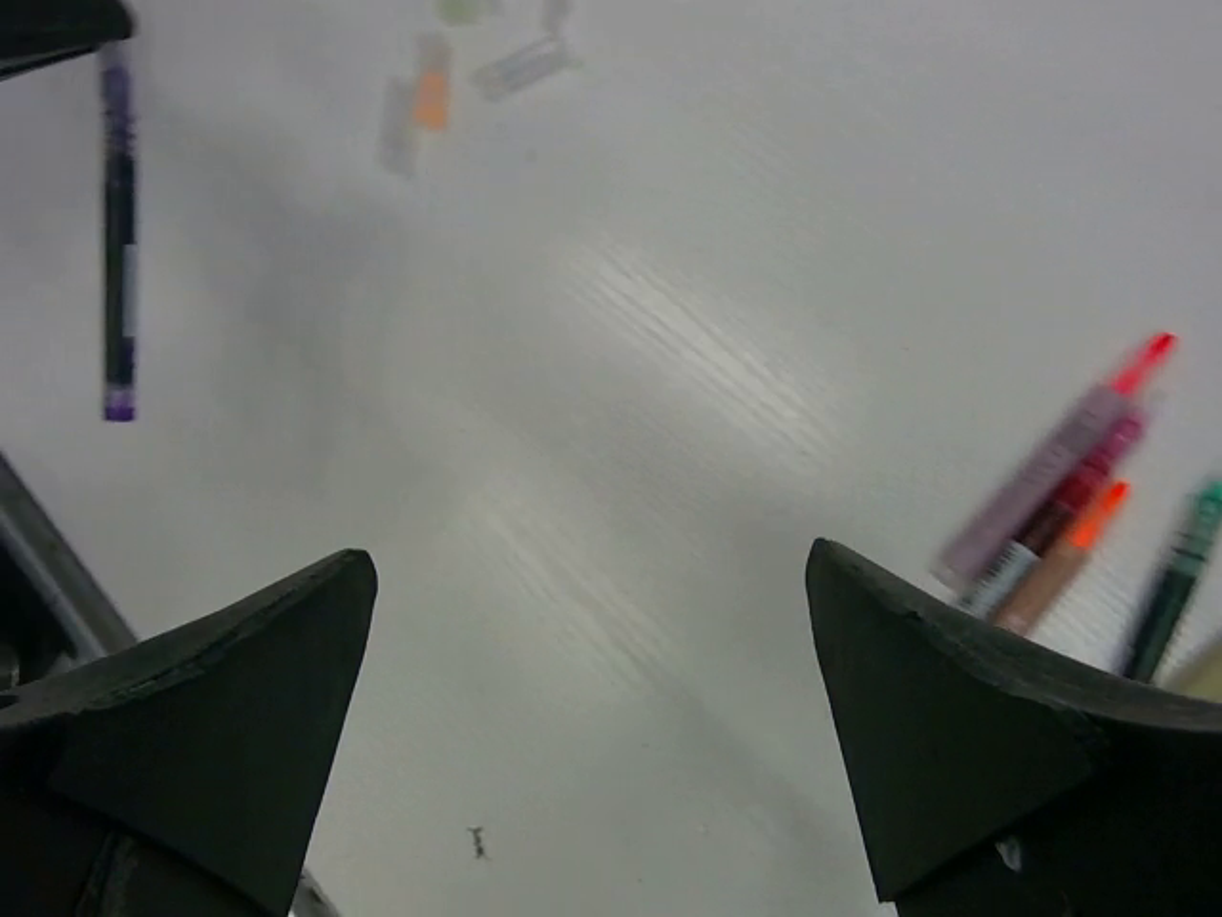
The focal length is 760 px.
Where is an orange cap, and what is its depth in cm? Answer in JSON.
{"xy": [1104, 507], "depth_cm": 23.6}
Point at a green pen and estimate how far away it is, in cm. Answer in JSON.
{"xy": [1180, 572], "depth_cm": 22.8}
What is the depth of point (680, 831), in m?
0.273
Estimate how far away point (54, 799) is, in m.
0.065
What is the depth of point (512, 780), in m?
0.295
